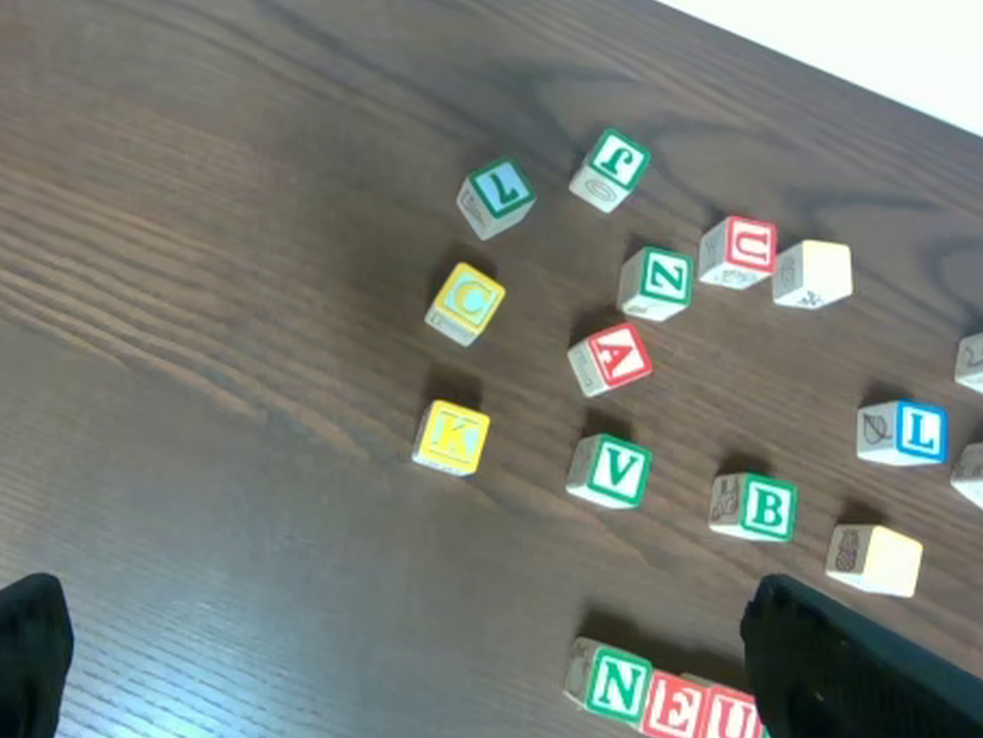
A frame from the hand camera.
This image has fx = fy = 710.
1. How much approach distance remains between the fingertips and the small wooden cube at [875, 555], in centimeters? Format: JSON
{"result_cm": 21.7}
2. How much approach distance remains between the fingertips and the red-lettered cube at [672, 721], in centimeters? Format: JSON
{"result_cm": 15.8}
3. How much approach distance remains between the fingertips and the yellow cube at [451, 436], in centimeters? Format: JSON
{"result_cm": 23.1}
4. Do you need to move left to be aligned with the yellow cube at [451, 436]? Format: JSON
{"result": false}
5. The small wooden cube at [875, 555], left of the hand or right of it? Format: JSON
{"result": "right"}
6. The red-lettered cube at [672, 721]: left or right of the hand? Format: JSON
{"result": "right"}
